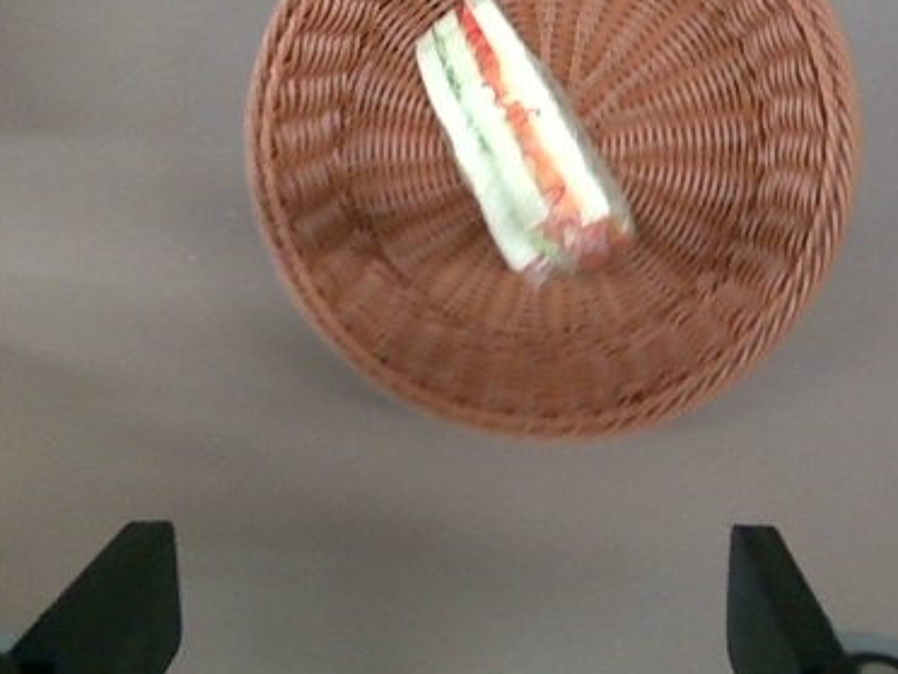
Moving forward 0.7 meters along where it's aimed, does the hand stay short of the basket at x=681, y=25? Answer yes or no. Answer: No.
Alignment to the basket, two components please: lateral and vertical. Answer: Translate 0.091 meters to the right and 0.106 meters up.
